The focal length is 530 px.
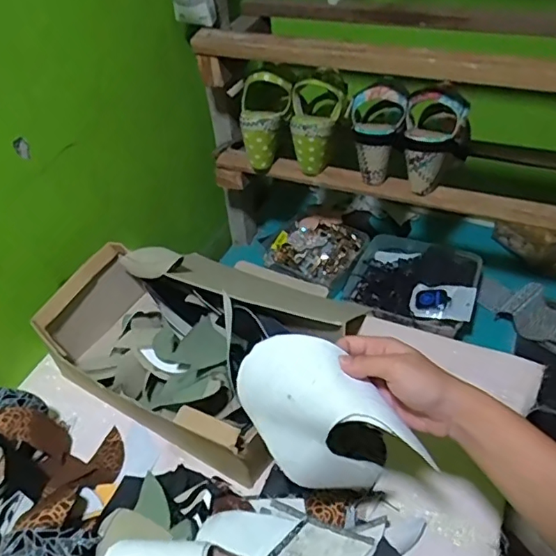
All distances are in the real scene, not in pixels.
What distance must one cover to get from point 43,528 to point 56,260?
0.35 m

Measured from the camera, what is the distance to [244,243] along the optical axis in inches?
44.27

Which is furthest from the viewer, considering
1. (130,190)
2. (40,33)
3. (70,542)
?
(130,190)

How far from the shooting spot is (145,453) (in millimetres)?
642

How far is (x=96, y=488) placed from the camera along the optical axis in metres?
0.59

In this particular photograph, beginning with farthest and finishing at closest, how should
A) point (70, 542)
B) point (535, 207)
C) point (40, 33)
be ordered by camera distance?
point (535, 207), point (40, 33), point (70, 542)

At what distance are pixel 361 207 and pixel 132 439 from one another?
28.72 inches

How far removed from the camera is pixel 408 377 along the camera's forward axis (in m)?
0.41

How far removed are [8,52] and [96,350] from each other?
15.41 inches

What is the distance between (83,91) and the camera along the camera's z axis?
28.25 inches

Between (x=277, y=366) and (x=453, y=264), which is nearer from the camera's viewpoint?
(x=277, y=366)

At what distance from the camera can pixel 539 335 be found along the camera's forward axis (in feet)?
2.87

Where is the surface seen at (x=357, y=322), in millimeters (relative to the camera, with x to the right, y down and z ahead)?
(110, 62, 745)

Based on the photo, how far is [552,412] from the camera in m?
0.78

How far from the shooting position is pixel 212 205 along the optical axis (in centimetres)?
104.5

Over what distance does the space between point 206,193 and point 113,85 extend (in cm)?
29.8

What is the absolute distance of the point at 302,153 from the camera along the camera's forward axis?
0.82 metres

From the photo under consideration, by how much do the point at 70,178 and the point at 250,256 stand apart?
0.44 metres

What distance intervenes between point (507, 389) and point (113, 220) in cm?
61.0

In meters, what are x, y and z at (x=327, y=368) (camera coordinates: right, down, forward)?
(0.040, 0.074, 0.438)

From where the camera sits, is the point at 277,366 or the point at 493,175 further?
the point at 493,175

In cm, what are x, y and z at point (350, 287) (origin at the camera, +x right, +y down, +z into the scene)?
(12.6, 1.6, 93.2)

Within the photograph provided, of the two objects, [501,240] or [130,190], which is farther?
[501,240]
